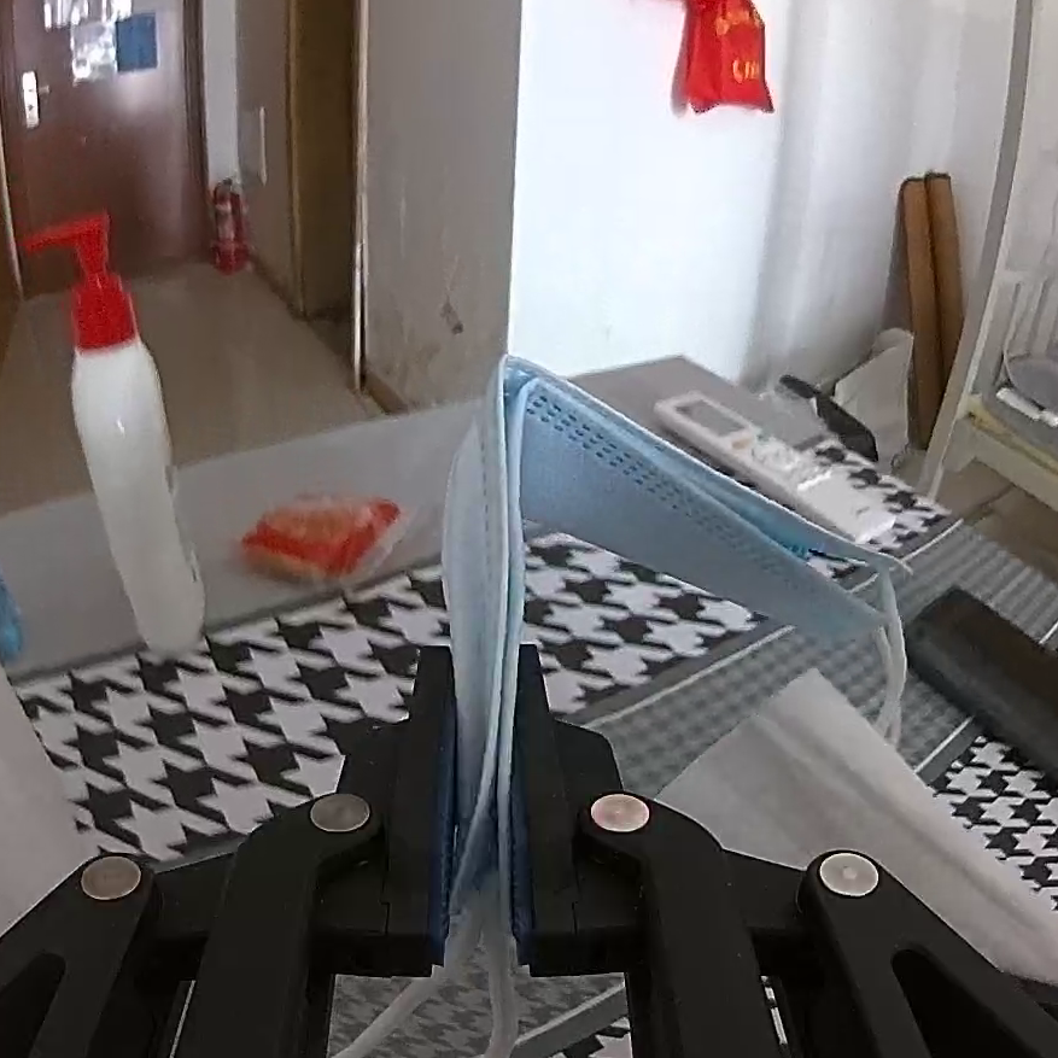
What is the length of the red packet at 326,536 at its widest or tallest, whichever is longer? approx. 8.1 centimetres
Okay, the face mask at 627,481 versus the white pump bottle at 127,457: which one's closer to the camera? the face mask
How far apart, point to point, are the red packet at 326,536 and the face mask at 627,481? approx. 26.5 centimetres
